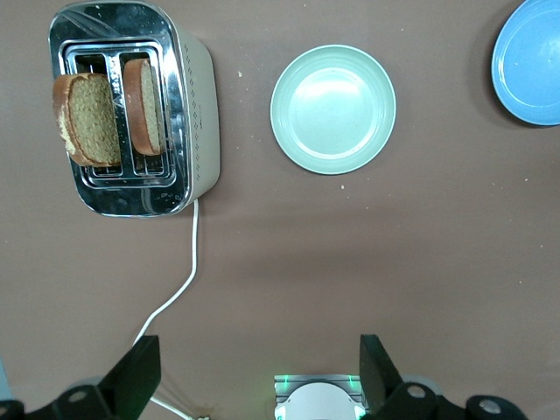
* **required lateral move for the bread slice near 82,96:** left
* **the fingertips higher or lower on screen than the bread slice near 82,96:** lower
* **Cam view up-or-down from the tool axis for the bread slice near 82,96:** up
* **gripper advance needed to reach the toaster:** 23.1 cm
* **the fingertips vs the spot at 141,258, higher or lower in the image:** lower
